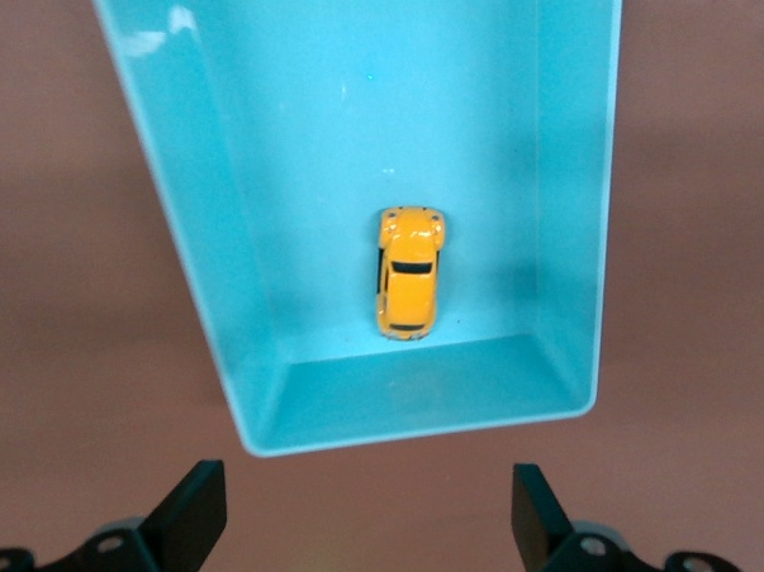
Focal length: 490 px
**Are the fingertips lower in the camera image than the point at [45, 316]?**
Yes.

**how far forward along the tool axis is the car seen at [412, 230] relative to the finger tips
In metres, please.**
The car seen at [412, 230]: 0.198 m.

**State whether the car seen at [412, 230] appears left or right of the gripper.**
right

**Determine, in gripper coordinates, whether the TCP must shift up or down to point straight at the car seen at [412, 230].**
Move the gripper up.

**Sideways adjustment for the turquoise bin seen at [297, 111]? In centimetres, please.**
It's 6.2 cm left.

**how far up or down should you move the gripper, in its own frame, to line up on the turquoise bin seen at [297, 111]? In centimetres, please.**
Shift 16.6 cm up.

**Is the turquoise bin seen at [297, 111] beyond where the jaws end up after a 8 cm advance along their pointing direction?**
Yes.

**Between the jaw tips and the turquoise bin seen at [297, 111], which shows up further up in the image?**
The turquoise bin seen at [297, 111] is further up in the image.

